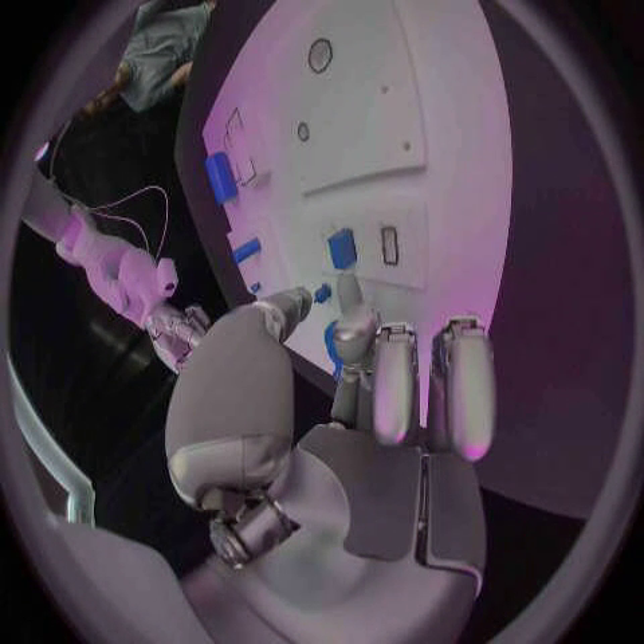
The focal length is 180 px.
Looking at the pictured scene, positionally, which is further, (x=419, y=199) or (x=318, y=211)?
(x=318, y=211)

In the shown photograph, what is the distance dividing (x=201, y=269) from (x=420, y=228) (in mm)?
600

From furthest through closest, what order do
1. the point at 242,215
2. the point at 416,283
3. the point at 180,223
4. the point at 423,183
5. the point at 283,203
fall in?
1. the point at 180,223
2. the point at 242,215
3. the point at 283,203
4. the point at 416,283
5. the point at 423,183

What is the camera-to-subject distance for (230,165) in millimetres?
194

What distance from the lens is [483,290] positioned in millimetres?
92

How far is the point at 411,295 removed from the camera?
13.6 centimetres

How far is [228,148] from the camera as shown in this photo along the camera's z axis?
0.17 m

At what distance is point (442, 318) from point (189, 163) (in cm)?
52.4

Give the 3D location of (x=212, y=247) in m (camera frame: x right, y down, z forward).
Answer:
(-0.295, -0.159, 0.416)

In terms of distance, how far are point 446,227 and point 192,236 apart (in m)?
0.61

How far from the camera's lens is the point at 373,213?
0.12 m

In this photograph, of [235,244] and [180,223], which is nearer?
[235,244]

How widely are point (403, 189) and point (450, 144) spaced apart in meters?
0.04

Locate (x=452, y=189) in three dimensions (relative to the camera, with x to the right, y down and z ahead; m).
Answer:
(0.075, -0.062, 0.080)

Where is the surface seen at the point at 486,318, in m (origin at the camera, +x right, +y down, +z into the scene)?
(0.114, -0.002, 0.099)

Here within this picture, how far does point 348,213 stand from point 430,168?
68 mm

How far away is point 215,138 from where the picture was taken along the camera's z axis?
7.44 inches

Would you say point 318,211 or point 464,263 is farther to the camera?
point 318,211

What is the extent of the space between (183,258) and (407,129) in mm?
601

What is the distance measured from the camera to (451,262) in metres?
0.10

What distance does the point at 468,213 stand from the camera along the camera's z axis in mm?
80

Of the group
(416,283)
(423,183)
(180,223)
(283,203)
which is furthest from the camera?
(180,223)

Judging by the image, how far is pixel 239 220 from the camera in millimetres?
252
